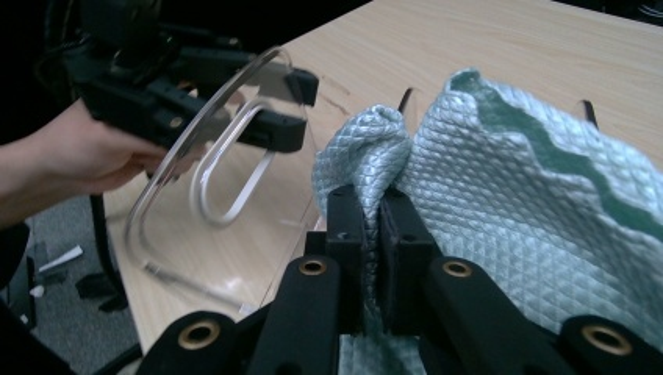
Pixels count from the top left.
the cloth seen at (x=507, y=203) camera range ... 99 millimeters.
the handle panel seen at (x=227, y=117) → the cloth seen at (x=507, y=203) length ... 143 millimeters.
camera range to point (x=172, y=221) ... 317 millimeters.
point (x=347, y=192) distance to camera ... 98 millimeters.
